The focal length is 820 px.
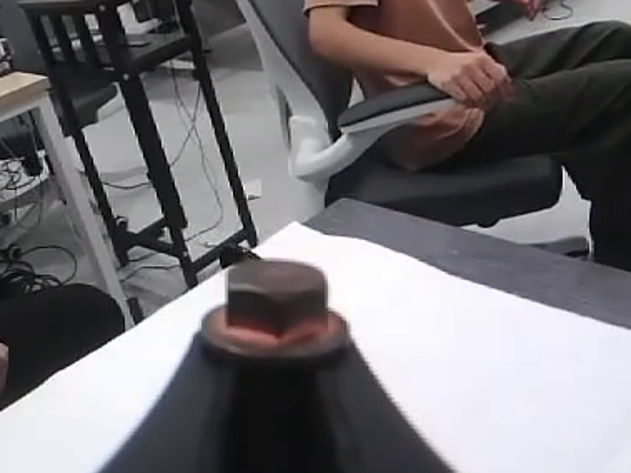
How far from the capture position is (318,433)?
99 millimetres

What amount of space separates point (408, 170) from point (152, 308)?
3.191 ft

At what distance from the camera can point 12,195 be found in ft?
9.967

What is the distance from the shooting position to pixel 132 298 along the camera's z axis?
2292 mm

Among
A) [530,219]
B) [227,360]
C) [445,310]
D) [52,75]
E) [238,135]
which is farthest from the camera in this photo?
[238,135]

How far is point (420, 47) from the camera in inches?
56.16

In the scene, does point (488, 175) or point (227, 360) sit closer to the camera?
point (227, 360)

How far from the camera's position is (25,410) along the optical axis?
0.672 metres

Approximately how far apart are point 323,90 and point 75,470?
3.352ft

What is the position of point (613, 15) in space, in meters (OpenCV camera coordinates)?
(1.239, -0.920, 3.407)

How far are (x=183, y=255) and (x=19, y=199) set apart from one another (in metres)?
1.039

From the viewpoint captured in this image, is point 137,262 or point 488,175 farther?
point 137,262

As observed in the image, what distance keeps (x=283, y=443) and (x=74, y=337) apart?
1.140 metres

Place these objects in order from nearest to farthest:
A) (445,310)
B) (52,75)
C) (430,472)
1. (430,472)
2. (445,310)
3. (52,75)

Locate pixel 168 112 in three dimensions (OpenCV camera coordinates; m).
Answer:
(-0.655, -0.553, 3.586)

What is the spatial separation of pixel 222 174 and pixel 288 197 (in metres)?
0.356

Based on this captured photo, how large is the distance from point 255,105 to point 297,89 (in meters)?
2.097

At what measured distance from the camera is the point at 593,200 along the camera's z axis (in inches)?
63.21

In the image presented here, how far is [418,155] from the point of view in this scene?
5.147 feet

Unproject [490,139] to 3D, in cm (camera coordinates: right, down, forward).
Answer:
(33.3, -18.6, 156.2)

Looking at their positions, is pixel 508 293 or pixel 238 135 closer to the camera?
pixel 508 293

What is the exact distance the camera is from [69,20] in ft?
7.547

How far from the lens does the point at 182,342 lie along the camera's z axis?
706 millimetres
